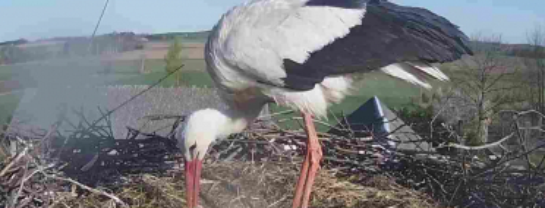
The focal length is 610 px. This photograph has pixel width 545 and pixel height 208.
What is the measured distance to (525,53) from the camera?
193cm

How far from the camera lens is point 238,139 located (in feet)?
6.16

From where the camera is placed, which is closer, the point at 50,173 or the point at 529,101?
the point at 50,173

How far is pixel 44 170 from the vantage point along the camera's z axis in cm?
147

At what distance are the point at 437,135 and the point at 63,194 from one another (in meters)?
1.06

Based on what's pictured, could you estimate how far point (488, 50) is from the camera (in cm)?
190

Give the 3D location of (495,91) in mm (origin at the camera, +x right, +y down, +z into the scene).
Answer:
(754, -42, 2027)

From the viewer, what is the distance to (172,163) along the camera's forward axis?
1808 mm

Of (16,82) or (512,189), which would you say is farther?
(16,82)

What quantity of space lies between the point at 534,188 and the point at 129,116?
4.27 ft

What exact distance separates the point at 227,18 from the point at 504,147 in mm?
835

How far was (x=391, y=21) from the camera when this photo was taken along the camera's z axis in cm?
136

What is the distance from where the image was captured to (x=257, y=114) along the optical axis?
62.5 inches

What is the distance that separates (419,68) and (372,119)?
0.59 m

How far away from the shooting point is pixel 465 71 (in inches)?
77.2

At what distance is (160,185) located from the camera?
1.65m

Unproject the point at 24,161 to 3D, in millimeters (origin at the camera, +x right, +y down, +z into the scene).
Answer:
(-570, 133, 1438)

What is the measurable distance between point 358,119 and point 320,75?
730 millimetres

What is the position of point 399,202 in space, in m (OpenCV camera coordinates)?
(0.31, 0.24, 1.50)

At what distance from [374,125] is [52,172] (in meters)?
1.01
